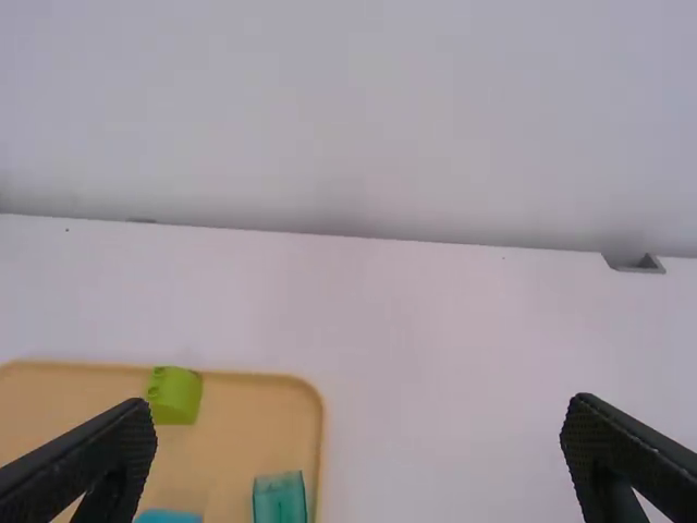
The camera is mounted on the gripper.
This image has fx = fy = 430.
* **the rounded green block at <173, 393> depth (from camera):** 30.9 cm
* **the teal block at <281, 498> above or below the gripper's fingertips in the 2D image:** below
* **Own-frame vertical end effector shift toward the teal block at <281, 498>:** down
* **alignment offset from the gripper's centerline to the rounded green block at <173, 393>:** left by 13.5 cm; down by 14.8 cm
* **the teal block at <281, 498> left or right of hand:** left
